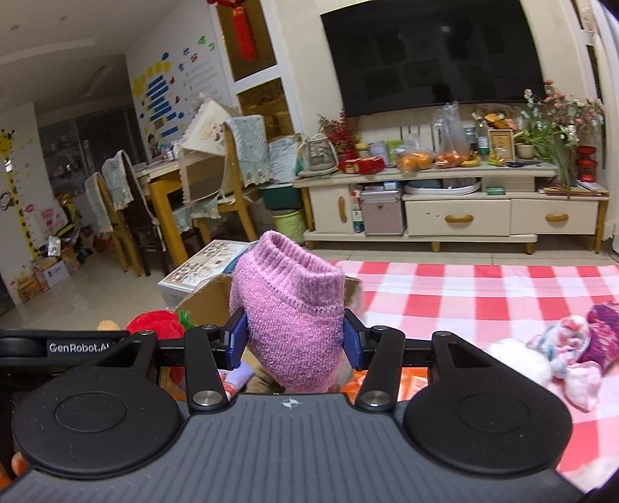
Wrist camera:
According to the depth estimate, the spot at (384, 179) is 4.3 ft from the camera.
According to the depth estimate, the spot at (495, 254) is 3.7 ft from the camera.
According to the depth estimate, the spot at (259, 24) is 5.1 ft from the camera.
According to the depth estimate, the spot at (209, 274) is 2.2 ft from the camera.
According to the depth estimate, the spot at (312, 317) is 0.4 ft from the camera.
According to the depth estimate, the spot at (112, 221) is 6.2 ft from the camera.
